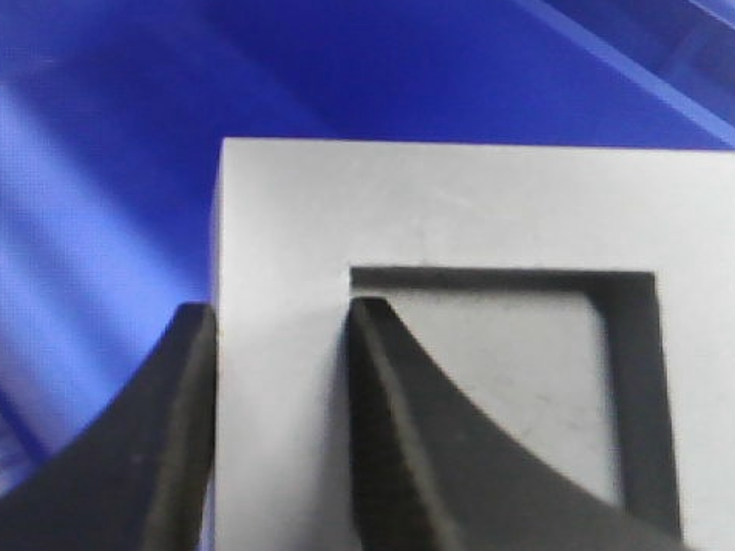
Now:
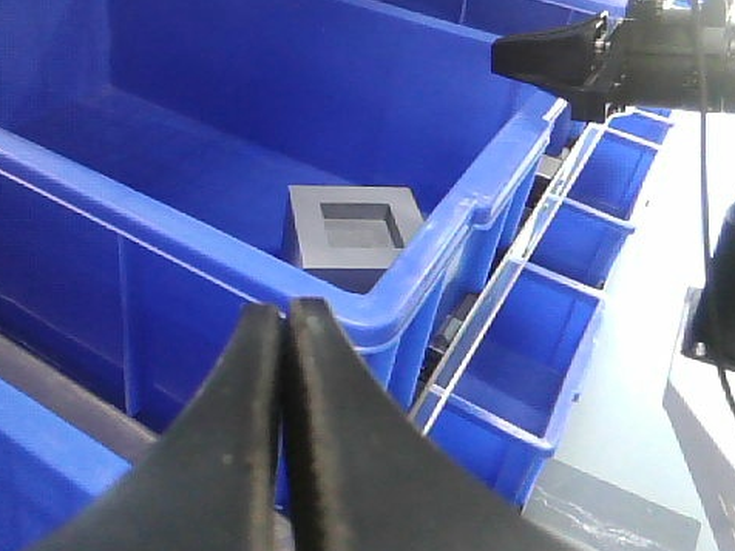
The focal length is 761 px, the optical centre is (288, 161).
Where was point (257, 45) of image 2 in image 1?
[403, 39]
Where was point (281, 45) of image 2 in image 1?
[438, 53]
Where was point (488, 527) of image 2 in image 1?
on the gripper
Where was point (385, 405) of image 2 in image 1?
on the gripper
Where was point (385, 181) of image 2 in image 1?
hidden
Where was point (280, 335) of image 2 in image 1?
on the gripper
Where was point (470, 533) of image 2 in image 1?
on the gripper
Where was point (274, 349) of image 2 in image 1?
on the gripper
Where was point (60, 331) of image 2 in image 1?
hidden
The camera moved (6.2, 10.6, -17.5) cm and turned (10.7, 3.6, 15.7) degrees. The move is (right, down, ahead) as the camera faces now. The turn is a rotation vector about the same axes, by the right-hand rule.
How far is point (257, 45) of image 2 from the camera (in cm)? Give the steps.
In image 1: (403, 39)
Lens distortion: small
Without the rotation = (403, 39) rotated by (-10.7, -3.6, -15.7) degrees = (336, 161)
Shift in y = 161 - 45 = 116 px
Pixels from centre = 161 - 161 = 0 px
Depth = (focal length × move down - pixels from centre × move ahead) / shift = (761 × 10.6 - 0 × (-17.5)) / 116 = (8066.6 - 0) / 116 = 8066.6 / 116 = 69.5 cm
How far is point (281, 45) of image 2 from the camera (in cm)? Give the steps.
In image 1: (438, 53)
Lens distortion: small
Without the rotation = (438, 53) rotated by (-10.7, -3.6, -15.7) degrees = (373, 165)
Shift in y = 165 - 45 = 120 px
Pixels from centre = 165 - 161 = 4 px
Depth = (focal length × move down - pixels from centre × move ahead) / shift = (761 × 10.6 - 4 × (-17.5)) / 120 = (8066.6 - (-70)) / 120 = 8136.6 / 120 = 67.8 cm
